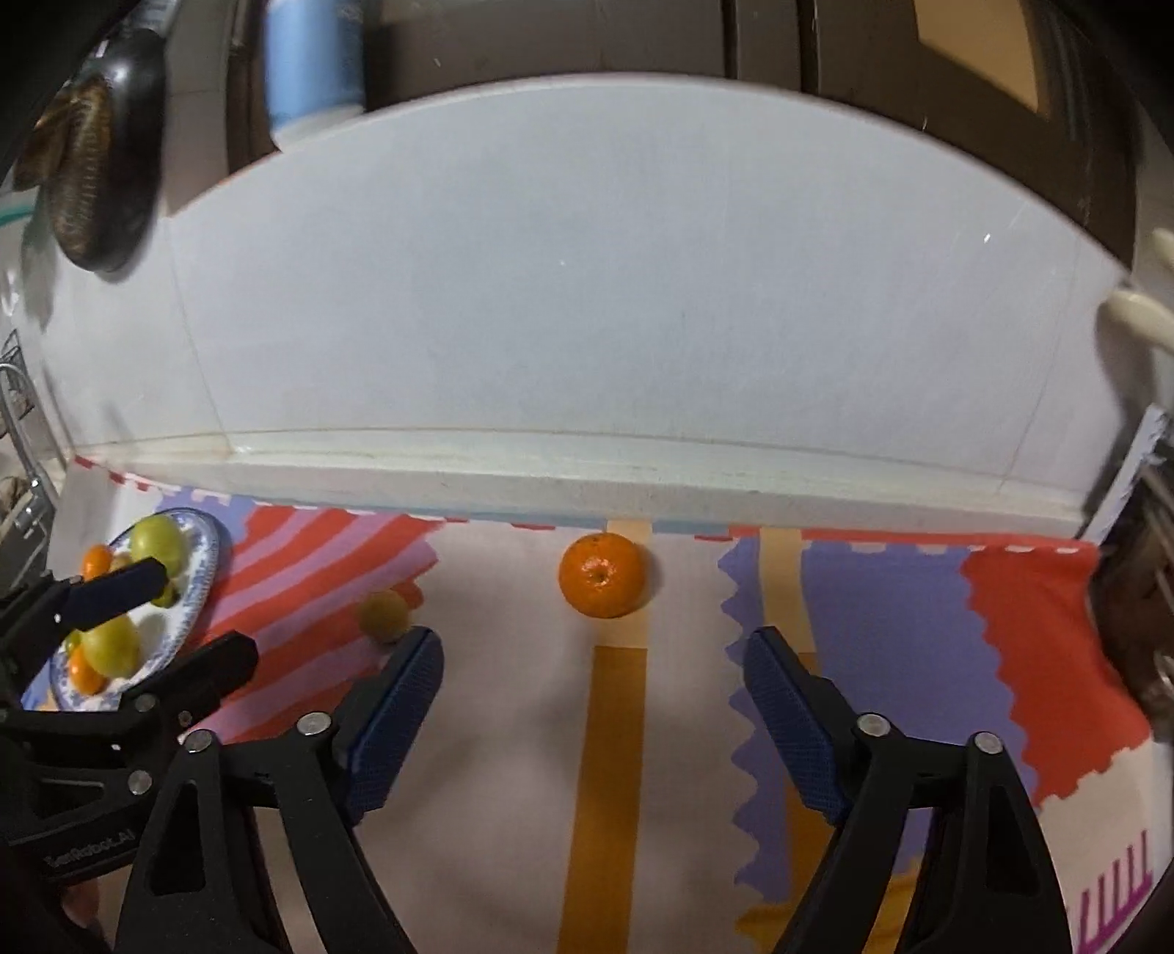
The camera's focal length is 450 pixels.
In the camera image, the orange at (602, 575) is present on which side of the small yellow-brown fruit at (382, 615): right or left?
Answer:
right
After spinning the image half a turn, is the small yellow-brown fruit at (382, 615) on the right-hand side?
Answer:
yes
